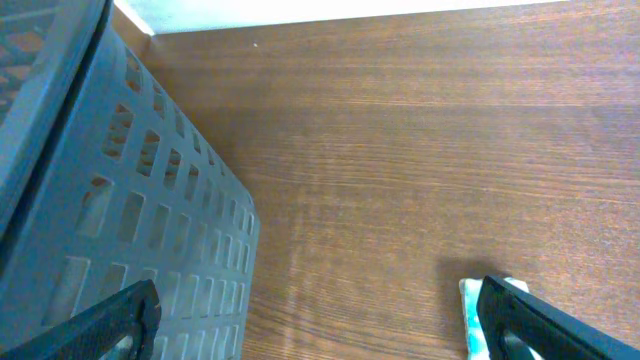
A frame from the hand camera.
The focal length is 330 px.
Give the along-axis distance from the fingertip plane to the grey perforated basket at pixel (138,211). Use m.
Something like 0.070m.
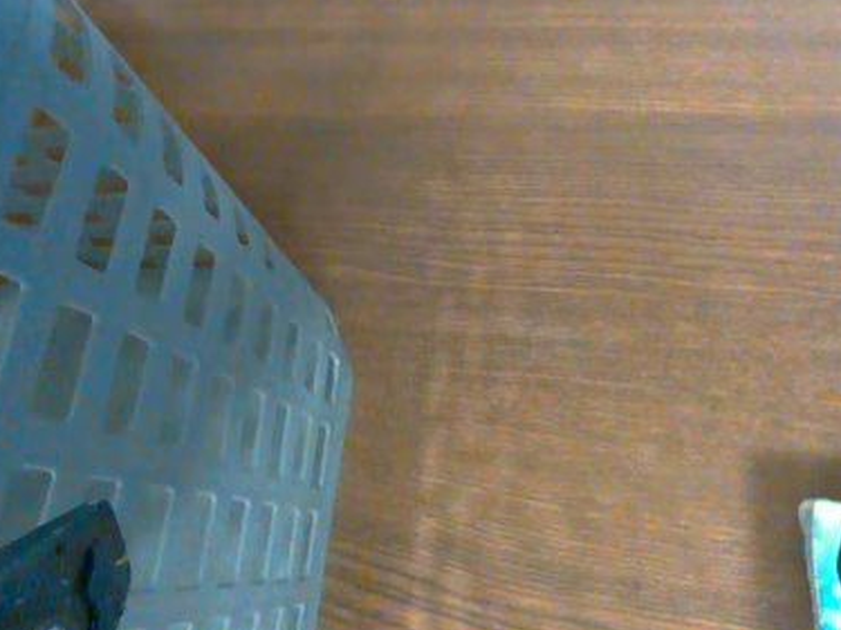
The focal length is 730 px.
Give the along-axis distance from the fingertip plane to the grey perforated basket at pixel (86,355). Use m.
Something like 0.071m.
